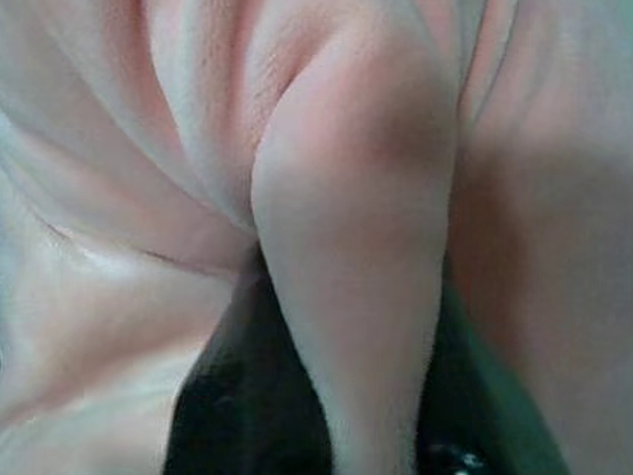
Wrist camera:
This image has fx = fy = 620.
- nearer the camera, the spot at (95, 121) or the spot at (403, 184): spot at (403, 184)
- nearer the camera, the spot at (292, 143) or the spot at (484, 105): spot at (292, 143)
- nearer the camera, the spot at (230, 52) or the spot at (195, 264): spot at (230, 52)
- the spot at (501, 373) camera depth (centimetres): 6.5
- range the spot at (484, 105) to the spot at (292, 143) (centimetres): 5.7
